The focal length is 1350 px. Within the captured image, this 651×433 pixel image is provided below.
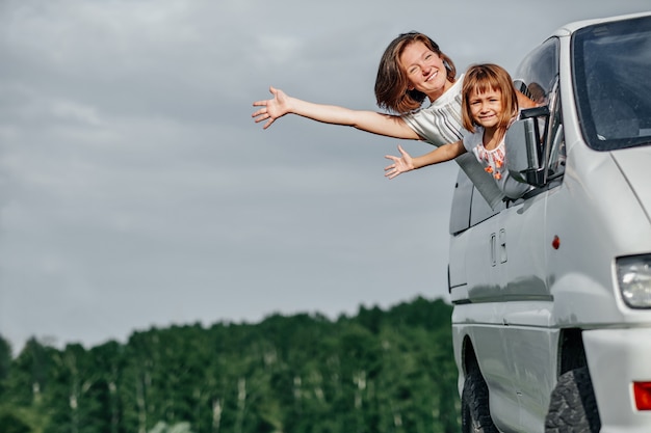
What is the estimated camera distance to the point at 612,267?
5.25 m

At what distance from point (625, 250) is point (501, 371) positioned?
2452mm

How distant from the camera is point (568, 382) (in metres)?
5.74

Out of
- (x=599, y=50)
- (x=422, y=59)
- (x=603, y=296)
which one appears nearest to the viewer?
(x=603, y=296)

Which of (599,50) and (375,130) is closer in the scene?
(599,50)

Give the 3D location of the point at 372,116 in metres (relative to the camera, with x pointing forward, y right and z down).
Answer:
(8.03, 0.28, -0.60)

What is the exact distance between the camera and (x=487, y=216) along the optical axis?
7.94 meters

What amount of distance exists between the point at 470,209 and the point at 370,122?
113 centimetres

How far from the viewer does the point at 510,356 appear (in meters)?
7.20

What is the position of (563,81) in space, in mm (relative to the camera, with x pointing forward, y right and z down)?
(6273, 1108, -630)

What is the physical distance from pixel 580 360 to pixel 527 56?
2.24 m

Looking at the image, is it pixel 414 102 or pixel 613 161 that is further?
pixel 414 102

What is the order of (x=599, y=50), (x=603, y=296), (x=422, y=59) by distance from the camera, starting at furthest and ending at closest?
(x=422, y=59), (x=599, y=50), (x=603, y=296)

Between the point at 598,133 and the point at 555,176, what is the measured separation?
285mm

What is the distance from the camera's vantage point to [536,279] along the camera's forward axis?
632 centimetres

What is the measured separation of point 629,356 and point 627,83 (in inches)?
59.8

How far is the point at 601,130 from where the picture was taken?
5.90 m

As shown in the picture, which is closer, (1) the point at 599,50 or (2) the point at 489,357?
(1) the point at 599,50

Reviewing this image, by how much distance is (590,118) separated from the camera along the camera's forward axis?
5.98 m

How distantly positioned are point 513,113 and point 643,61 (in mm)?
742

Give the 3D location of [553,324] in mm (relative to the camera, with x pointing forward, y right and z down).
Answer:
(6012, 1020, 483)

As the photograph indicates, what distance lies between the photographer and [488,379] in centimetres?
813

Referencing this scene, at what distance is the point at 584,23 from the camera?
680 centimetres
